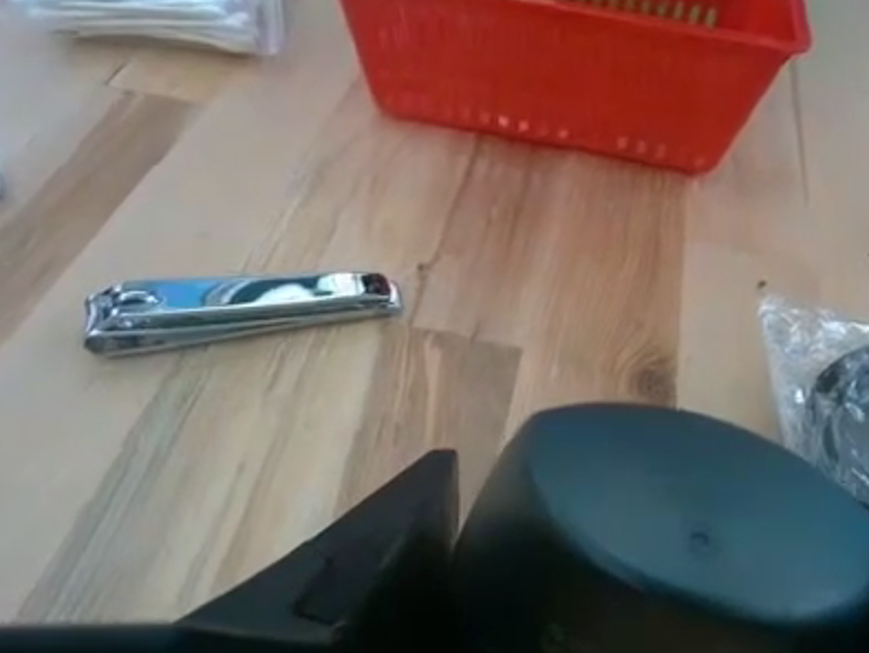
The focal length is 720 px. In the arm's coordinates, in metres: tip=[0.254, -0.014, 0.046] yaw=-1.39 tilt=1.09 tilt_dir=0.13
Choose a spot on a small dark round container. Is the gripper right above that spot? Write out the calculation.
Small dark round container: at (673, 559)
Where the gripper would land: (565, 629)
Error right in the picture ≈ -0.001 m
Error up in the picture ≈ -0.029 m, ignoring height (the point only appears above the landing spot because of the viewpoint)
Picture right, in the arm's axes = (cos(yaw), sin(yaw)) = (cos(-1.39), sin(-1.39)) = (0.180, -0.984)
Picture up, in the arm's axes = (-sin(yaw), cos(yaw)) = (0.984, 0.180)
Move = error right × picture right + error up × picture up = -0.001 × (0.180, -0.984) + (-0.029) × (0.984, 0.180) = (-0.029, -0.004) m
Goal = tip + move = (0.254, -0.014) + (-0.029, -0.004) = (0.225, -0.018) m
Distance to move = √((-0.029)² + (-0.004)²) = 0.029 m
Lined up (within 0.02 m)? 0.029 ≥ 0.02, so no
